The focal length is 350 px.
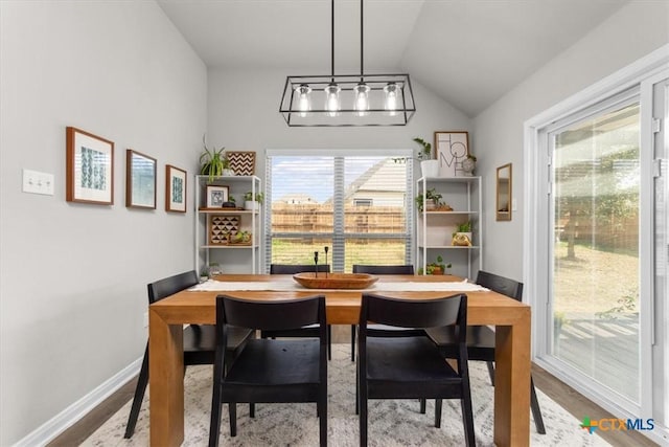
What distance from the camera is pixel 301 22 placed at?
3027 mm

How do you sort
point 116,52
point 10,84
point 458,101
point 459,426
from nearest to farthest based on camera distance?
1. point 10,84
2. point 459,426
3. point 116,52
4. point 458,101

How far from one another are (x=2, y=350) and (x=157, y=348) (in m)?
0.64

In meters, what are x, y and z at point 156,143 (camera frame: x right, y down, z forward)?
(-1.42, -0.63, 2.77)

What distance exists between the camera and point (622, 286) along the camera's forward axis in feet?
6.68

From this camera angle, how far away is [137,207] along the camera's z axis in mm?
2488

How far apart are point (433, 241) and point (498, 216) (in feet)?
2.53

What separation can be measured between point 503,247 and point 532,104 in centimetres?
126

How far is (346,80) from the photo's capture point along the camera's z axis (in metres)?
3.82

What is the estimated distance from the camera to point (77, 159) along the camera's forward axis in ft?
6.22

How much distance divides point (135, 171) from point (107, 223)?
455 millimetres

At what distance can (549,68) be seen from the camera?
2490 mm

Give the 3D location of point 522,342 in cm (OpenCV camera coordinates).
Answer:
(84, 54, 156)

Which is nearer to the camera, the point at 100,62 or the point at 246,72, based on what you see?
the point at 100,62

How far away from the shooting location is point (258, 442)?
1695mm

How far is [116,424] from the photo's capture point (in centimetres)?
184

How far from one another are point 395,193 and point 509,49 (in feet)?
5.87

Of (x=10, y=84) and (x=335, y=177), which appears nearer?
(x=10, y=84)

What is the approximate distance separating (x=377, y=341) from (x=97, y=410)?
1659mm

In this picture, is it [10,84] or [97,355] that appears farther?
[97,355]

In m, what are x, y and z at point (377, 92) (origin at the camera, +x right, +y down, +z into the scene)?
(0.49, -1.49, 3.94)

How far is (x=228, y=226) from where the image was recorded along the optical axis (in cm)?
378

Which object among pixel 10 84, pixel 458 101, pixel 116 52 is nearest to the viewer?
pixel 10 84
